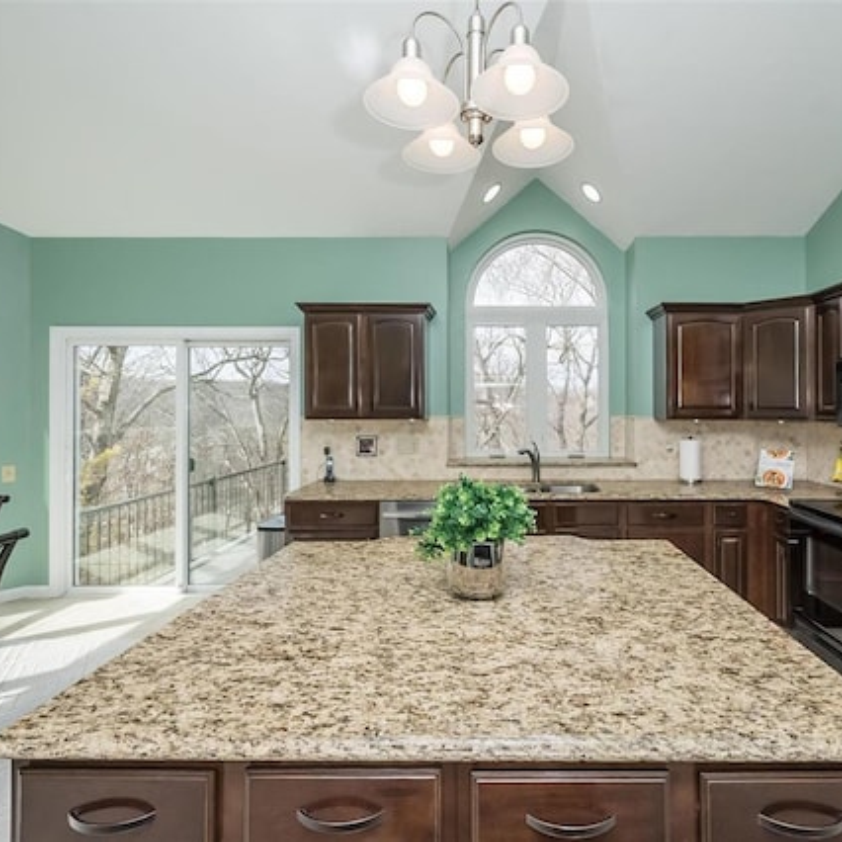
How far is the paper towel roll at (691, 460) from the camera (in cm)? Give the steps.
Endpoints: (689, 437), (690, 484)
Real size ~ 36.2 cm
Size in pixels = sqrt((690 - 689)**2 + (484 - 437)**2) = 47 px
Focal length ~ 580 px
Depth = focal length * real size / size in pixels = 580 * 36.2 / 47 = 446.7 cm
